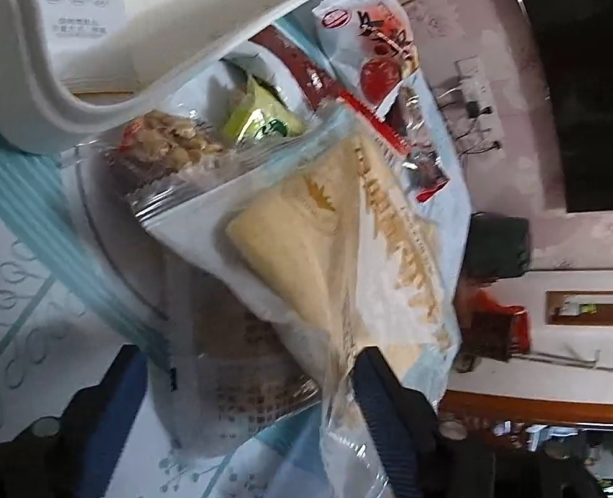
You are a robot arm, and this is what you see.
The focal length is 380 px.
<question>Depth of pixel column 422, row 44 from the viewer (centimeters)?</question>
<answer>Along the camera's viewing axis, pixel column 422, row 44 is 120 cm out.</answer>
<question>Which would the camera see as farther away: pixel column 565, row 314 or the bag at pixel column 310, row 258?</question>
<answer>In terms of distance to the camera, between pixel column 565, row 314 and the bag at pixel column 310, row 258 the larger belongs to pixel column 565, row 314.</answer>
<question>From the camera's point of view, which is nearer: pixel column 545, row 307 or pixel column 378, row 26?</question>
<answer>Weighing pixel column 545, row 307 against pixel column 378, row 26 for camera distance, the nearer is pixel column 378, row 26.</answer>
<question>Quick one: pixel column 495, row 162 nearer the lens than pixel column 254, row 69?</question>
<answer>no</answer>
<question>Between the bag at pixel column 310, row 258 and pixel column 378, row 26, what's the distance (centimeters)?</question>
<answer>Going straight from the bag at pixel column 310, row 258 to pixel column 378, row 26 covers 20 cm.</answer>
